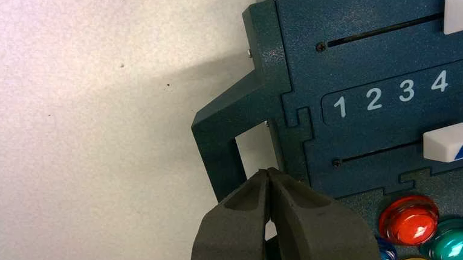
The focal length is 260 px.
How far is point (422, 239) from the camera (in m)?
0.140
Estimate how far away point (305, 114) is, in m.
0.118
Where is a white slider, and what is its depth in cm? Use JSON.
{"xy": [451, 143], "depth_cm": 11.4}
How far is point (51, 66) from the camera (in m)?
0.183
